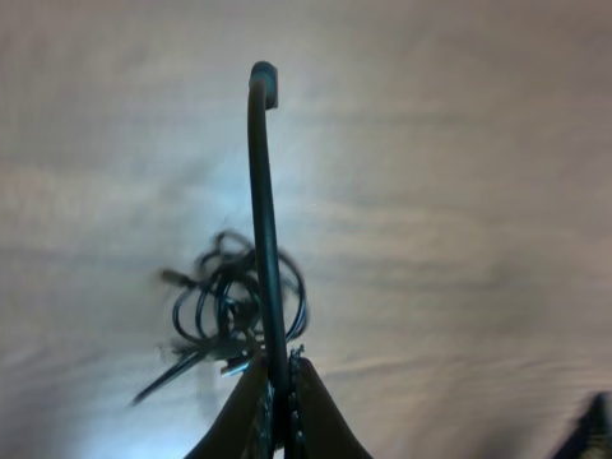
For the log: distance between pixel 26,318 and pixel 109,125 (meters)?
0.191 m

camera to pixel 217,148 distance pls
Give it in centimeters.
40.9 cm

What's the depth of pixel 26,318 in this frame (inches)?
14.2 in

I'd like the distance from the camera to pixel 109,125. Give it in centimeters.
38.1 cm

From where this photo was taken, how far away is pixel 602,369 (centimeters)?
54.5 cm

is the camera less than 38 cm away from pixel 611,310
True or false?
False

